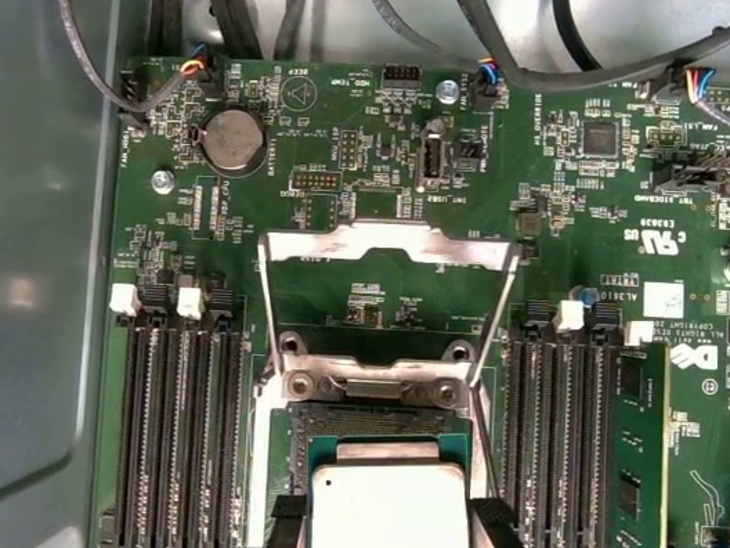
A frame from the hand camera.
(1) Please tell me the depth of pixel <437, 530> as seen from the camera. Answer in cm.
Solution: Approximately 13.2 cm.
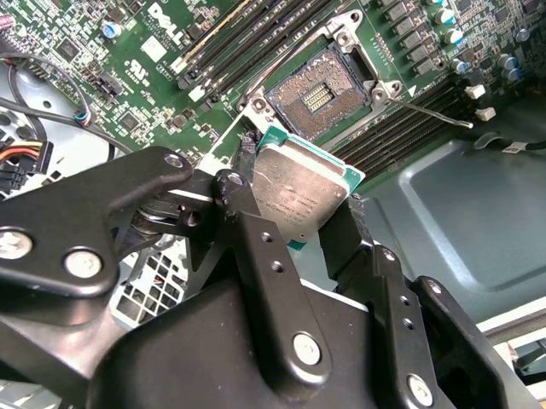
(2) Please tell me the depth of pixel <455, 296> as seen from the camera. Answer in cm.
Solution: Approximately 17.5 cm.
